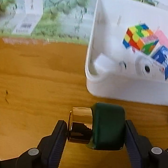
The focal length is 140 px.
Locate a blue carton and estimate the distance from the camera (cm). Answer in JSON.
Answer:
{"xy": [166, 61], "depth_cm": 25.9}

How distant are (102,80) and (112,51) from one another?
0.144 meters

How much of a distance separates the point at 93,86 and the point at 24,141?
143mm

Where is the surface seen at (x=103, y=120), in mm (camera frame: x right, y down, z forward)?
(14, 26, 102)

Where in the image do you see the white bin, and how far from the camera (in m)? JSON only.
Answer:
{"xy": [152, 91], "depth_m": 0.210}

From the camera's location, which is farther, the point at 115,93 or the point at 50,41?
the point at 50,41

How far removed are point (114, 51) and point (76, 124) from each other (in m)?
0.255

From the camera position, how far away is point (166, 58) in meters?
0.261

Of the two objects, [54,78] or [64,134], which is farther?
[54,78]

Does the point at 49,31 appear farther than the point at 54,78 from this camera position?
Yes

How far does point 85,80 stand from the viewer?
27.4 cm

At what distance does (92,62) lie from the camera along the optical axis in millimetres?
219

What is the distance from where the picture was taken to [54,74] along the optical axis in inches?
10.82

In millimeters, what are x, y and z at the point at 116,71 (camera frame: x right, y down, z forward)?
(51, -20, 223)

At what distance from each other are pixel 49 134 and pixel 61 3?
0.324 m

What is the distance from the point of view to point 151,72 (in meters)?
0.210

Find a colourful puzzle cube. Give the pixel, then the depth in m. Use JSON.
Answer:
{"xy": [141, 38], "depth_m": 0.270}

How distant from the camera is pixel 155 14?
1.044 ft

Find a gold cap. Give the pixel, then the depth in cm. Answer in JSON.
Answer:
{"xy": [80, 125], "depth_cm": 10.0}

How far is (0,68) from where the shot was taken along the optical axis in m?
0.272

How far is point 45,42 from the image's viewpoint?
1.044ft

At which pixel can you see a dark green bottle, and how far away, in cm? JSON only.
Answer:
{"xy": [108, 129], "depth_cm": 10.1}
